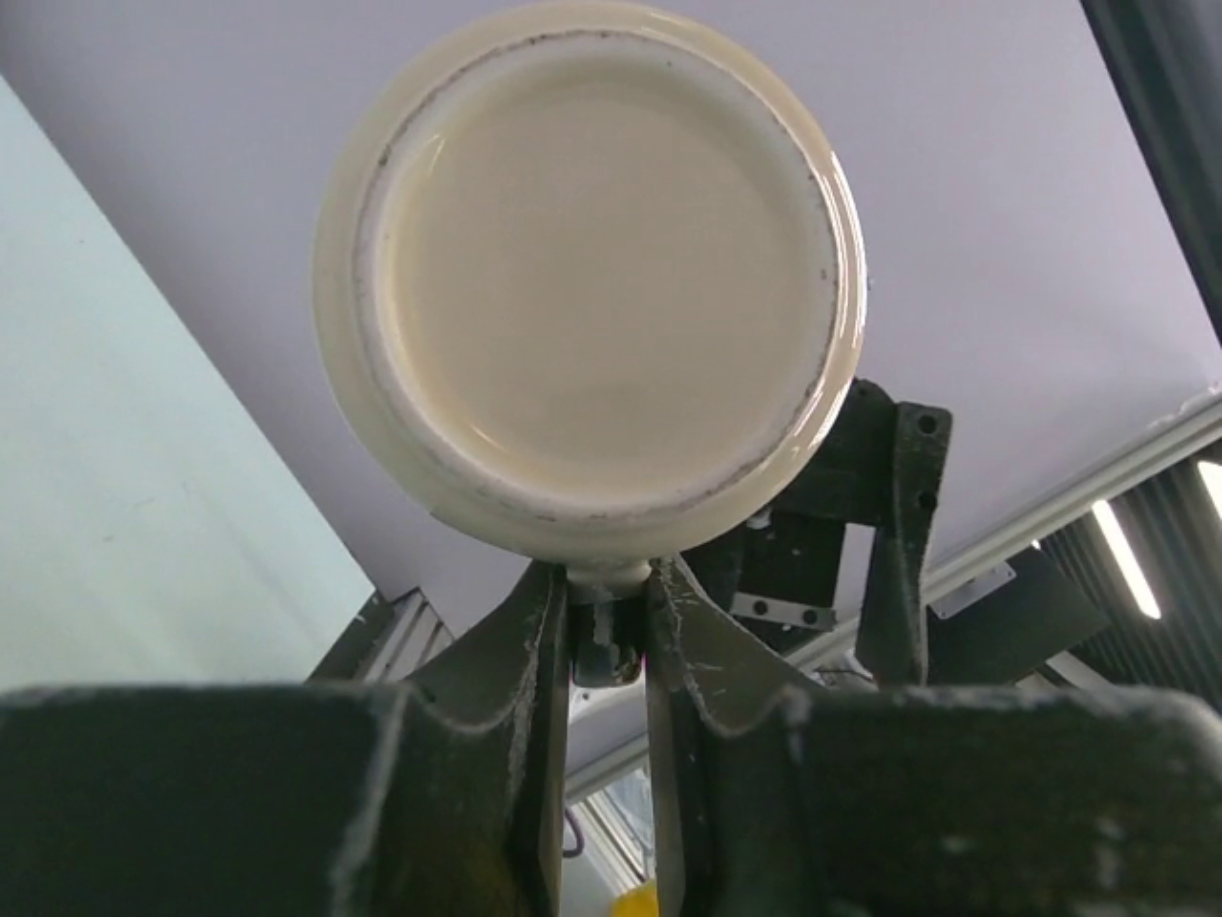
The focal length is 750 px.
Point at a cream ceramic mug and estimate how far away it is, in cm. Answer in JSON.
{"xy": [592, 262], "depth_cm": 11.0}
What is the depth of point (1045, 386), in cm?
80.9
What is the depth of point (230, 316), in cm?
78.2
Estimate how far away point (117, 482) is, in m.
0.510
